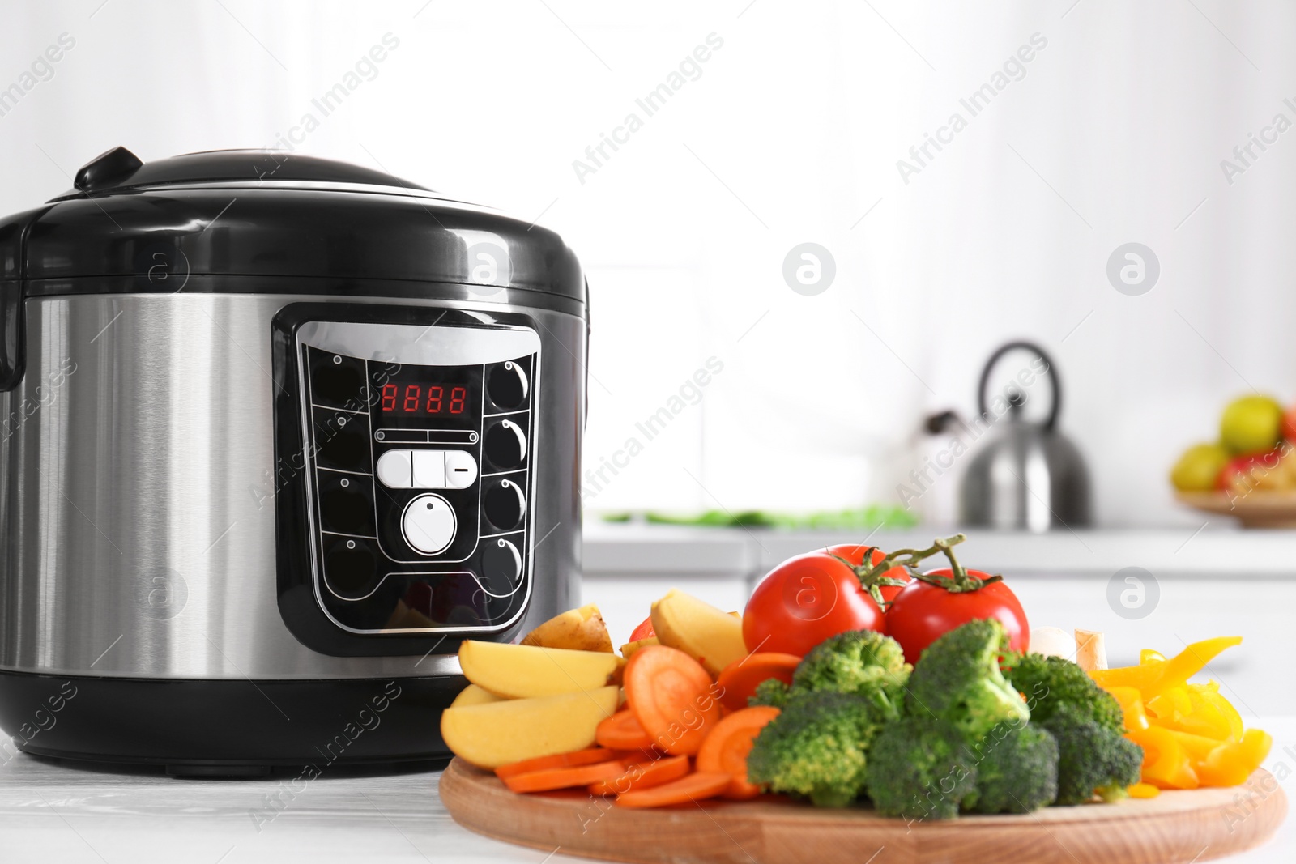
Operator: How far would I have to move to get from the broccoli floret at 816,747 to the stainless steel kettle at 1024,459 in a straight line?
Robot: 66.0 in
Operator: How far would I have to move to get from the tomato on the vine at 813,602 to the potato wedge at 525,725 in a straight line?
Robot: 5.4 in
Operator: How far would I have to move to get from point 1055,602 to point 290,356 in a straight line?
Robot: 49.7 in
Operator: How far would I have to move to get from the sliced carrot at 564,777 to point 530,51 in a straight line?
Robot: 76.9 in
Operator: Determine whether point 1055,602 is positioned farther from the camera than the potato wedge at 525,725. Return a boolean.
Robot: True
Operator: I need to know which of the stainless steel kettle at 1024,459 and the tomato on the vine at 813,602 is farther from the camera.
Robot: The stainless steel kettle
